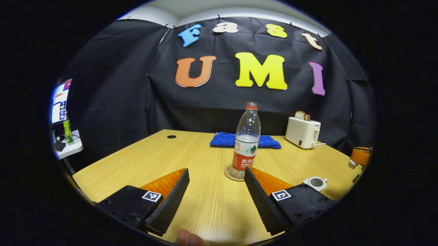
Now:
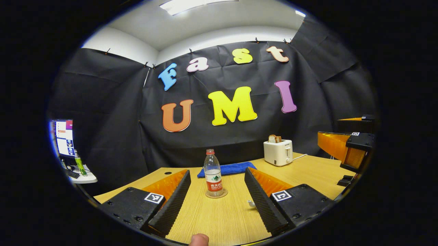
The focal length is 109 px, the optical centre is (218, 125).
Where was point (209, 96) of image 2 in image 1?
[236, 55]
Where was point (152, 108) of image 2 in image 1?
[165, 63]
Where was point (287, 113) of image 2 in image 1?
[316, 95]
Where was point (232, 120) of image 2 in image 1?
[260, 84]
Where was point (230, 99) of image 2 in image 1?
[261, 63]
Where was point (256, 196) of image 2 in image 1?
on the gripper
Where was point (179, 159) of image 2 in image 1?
[188, 120]
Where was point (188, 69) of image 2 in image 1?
[214, 29]
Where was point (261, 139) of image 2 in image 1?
[287, 113]
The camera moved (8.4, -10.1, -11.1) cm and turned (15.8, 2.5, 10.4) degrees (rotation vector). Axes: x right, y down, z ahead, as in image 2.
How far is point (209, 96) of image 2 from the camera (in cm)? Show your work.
Same point in image 1: (236, 55)
Lens distortion: too large to triangulate
Depth by eye ≈ 81.0 cm
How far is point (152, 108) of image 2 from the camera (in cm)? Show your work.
Same point in image 1: (165, 63)
Lens distortion: too large to triangulate
Depth by eye ≈ 85.5 cm
